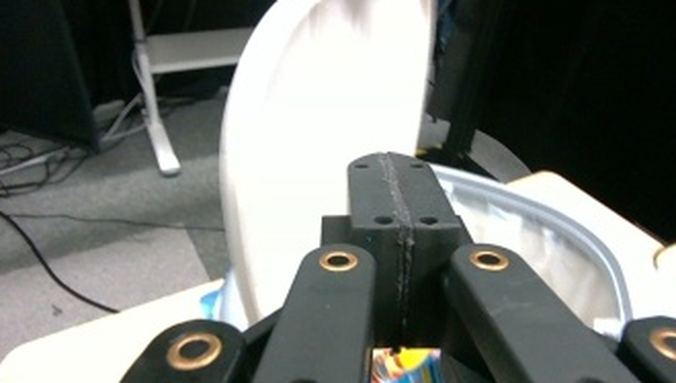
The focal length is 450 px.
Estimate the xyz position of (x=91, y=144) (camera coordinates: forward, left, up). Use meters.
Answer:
(1.634, 0.887, 0.168)

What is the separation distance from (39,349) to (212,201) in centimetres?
123.7

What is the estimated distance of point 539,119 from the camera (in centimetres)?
154.0

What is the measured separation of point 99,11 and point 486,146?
65.53 inches

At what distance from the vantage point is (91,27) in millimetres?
1857

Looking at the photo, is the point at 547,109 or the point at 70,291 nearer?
the point at 70,291

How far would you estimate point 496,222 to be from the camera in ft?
0.901

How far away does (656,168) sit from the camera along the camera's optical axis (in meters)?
1.199

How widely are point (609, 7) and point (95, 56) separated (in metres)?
1.934

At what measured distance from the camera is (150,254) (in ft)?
4.628

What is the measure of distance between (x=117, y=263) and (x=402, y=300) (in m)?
1.472

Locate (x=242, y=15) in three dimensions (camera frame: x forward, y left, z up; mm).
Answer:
(2117, 442, 822)

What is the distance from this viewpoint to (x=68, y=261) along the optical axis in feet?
4.477

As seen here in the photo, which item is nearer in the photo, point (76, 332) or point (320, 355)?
point (320, 355)

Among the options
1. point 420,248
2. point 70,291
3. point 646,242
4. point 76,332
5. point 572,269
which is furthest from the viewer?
point 70,291

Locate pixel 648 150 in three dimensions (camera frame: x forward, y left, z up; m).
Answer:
(1.215, -0.874, 0.115)

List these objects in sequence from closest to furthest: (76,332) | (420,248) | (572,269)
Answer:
1. (420,248)
2. (572,269)
3. (76,332)

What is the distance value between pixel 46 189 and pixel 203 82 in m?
0.902

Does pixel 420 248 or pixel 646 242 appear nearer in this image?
pixel 420 248

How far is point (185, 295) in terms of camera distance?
492 millimetres

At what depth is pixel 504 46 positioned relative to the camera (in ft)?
5.137

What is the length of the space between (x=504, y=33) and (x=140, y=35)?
1353 mm

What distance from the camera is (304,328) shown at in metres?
0.061
